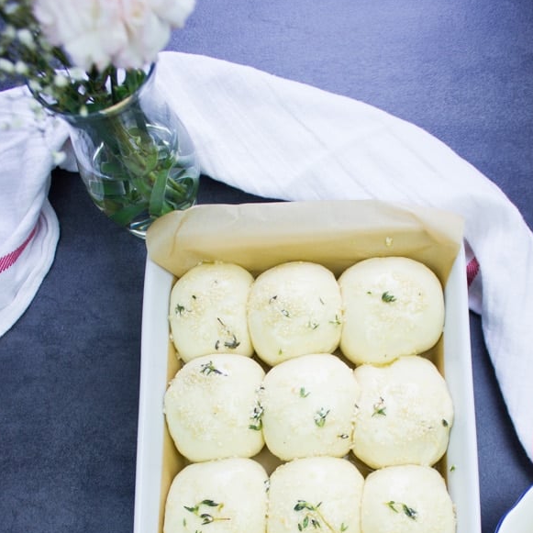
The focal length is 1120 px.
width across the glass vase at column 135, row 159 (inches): 3.1
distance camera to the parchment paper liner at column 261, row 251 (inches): 30.9
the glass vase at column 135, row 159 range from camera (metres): 0.719
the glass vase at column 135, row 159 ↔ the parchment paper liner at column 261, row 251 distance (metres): 0.115
